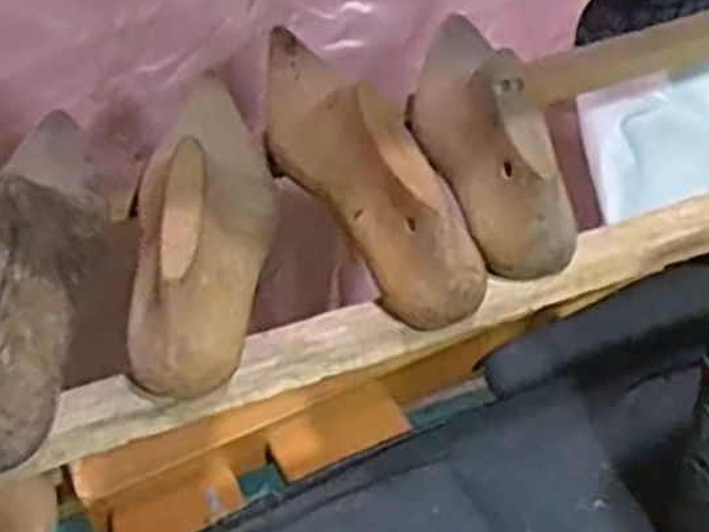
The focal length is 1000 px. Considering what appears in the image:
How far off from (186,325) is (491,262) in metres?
0.158

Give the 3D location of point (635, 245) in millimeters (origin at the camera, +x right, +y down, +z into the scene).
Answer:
(149, -11, 519)

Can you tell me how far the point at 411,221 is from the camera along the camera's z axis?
46.8cm

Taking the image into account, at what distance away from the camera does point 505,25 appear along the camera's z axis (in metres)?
0.979

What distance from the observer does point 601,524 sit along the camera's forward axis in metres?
0.628

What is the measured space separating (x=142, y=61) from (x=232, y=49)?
8.6 centimetres

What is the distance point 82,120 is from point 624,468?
1.758 feet

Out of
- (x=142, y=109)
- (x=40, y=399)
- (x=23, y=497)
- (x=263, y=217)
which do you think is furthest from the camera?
(x=142, y=109)

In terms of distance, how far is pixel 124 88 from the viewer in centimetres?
88.8

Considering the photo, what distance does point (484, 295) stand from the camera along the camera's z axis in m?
0.493

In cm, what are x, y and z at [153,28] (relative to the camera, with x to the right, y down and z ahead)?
(-17.3, -20.6, 88.6)

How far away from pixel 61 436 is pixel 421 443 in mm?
260

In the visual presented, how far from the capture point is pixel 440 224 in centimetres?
45.6

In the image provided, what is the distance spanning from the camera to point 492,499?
24.57 inches

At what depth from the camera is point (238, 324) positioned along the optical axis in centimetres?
47.3

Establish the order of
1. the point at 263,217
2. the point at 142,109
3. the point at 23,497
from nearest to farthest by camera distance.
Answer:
the point at 263,217 → the point at 23,497 → the point at 142,109

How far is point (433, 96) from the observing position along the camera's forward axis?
1.951ft

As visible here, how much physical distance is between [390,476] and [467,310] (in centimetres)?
18.3

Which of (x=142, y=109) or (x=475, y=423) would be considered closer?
(x=475, y=423)

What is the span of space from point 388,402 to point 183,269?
27.8 cm

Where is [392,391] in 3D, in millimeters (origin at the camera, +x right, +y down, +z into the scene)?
(27, 85, 683)

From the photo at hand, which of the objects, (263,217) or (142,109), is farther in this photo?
(142,109)
